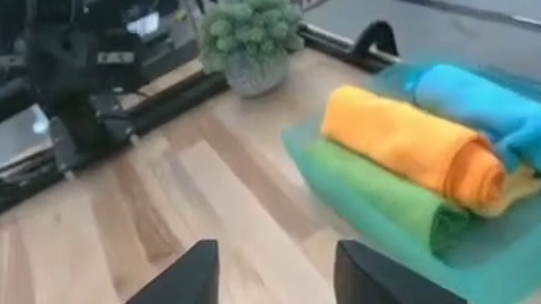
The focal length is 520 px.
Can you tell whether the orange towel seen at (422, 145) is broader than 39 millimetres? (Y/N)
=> Y.
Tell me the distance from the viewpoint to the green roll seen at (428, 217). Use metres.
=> I'd say 0.379 metres.
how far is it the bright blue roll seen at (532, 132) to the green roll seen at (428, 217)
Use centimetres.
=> About 10.9 centimetres, straight-line.
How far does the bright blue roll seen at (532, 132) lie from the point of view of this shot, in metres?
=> 0.396 metres from the camera.
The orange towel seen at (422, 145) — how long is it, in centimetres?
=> around 17.2 centimetres
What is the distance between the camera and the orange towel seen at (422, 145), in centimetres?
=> Its depth is about 41.5 centimetres.
